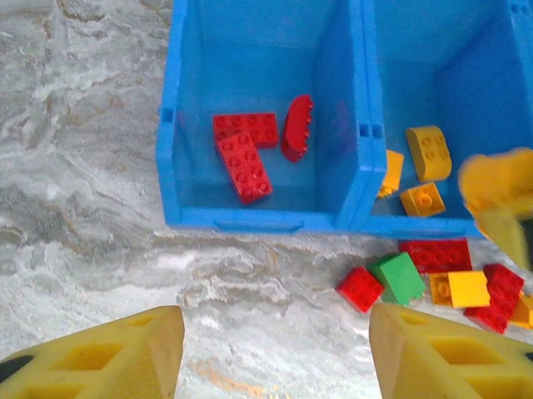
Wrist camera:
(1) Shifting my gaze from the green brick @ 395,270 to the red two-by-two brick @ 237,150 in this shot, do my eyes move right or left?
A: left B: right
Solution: A
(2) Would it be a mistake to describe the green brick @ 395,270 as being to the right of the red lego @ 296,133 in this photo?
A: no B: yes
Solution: A
